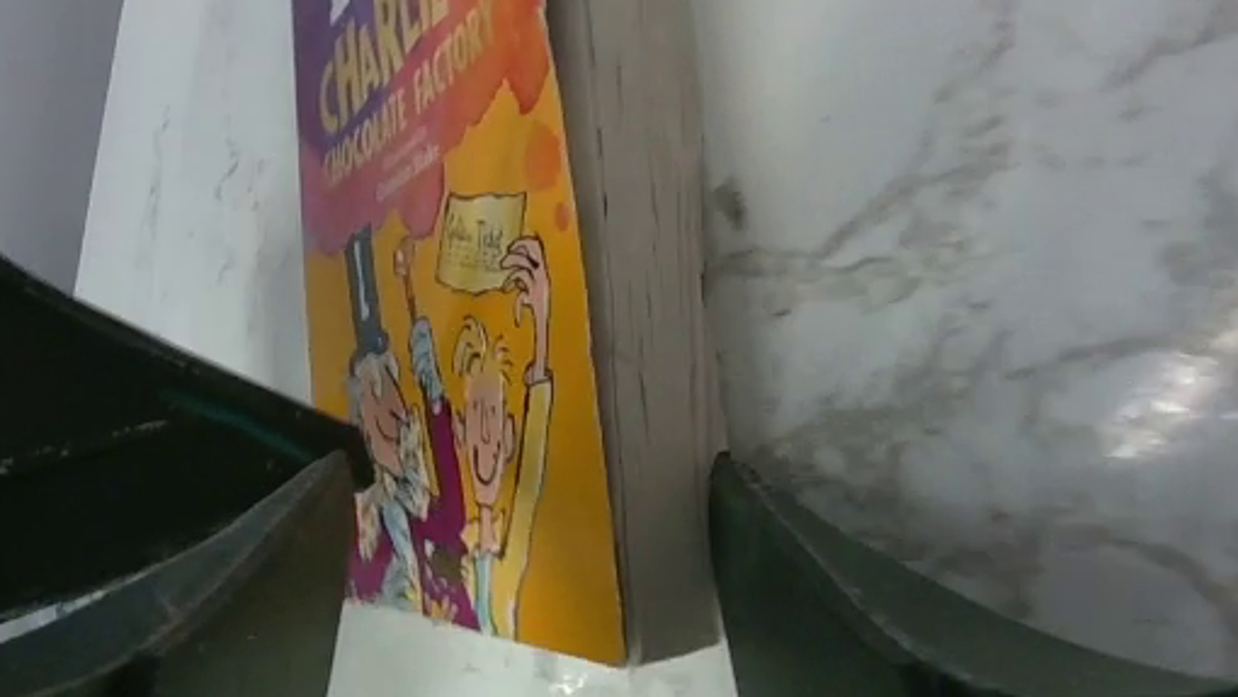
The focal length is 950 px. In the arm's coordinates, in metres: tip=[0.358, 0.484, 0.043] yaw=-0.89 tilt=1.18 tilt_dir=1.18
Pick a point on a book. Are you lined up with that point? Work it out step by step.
Book: at (447, 321)
Where the gripper would land if lowered straight down: (543, 481)
Gap right in the image ≈ -0.029 m
Gap up in the image ≈ 0.028 m
Image right, in the arm's axes = (cos(yaw), sin(yaw)) = (cos(-0.89), sin(-0.89)) = (0.629, -0.777)
Image up, in the arm's axes = (-sin(yaw), cos(yaw)) = (0.777, 0.629)
Move = gap right × image right + gap up × image up = -0.029 × (0.629, -0.777) + 0.028 × (0.777, 0.629) = (0.004, 0.040) m
Goal = tip + move = (0.358, 0.484) + (0.004, 0.040) = (0.362, 0.524) m
Distance to move = √(0.004² + 0.040²) = 0.040 m
Lined up (within 0.02 m)? 0.040 ≥ 0.02, so no
